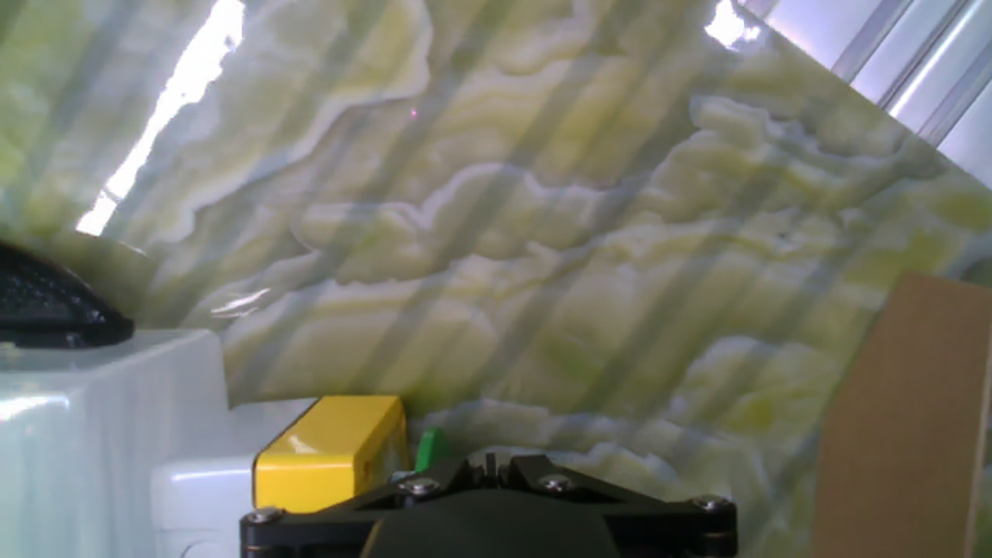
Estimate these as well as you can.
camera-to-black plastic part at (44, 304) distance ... 257 millimeters.
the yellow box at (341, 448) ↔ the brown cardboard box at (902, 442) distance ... 179 millimeters.
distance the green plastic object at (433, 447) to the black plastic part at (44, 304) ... 152 millimeters.
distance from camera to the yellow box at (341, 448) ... 222 millimeters.
